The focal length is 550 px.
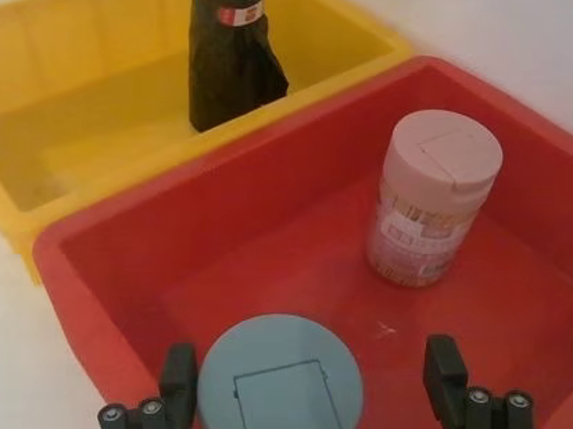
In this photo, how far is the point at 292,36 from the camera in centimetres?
37.9

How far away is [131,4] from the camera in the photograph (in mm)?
364

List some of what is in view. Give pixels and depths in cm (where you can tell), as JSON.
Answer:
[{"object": "pale lid", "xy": [443, 149], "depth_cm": 24.0}, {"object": "red bin", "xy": [79, 288], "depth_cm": 19.3}, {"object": "round grey-lidded container", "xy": [280, 393], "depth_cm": 15.8}, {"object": "red band", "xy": [231, 11]}]

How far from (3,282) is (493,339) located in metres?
0.249

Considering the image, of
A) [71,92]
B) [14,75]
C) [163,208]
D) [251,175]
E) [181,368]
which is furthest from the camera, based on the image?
[71,92]

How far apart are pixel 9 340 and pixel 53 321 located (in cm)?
2.1

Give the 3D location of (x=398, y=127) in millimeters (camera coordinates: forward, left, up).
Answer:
(248, -51, 39)

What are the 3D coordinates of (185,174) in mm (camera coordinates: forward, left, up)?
(234, 43, 17)

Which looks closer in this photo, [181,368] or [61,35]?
[181,368]

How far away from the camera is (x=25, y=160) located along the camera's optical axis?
1.082 feet

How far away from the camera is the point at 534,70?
11.39 inches

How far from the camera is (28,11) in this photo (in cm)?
32.5

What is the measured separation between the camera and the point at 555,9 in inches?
10.54

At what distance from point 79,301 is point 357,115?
171 millimetres

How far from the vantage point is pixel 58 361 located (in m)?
0.248

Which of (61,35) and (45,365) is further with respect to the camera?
(61,35)

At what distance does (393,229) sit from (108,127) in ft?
0.658

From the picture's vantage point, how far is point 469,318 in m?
0.279
